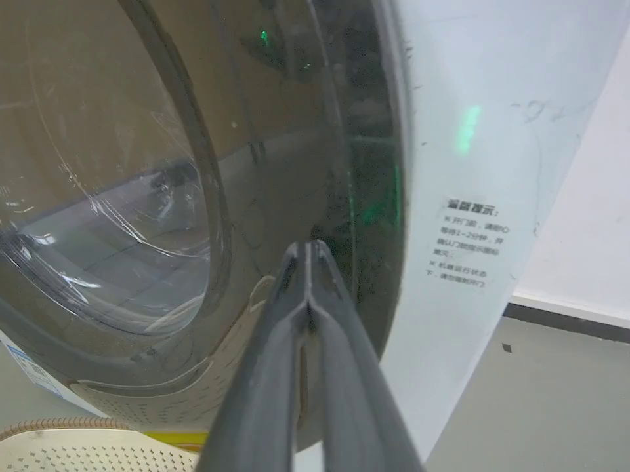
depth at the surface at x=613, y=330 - 724 millimeters
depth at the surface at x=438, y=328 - 200 millimeters
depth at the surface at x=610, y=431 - 553 millimeters
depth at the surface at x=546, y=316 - 754 millimeters
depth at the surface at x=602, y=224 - 620 millimeters
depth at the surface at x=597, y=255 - 654 millimeters
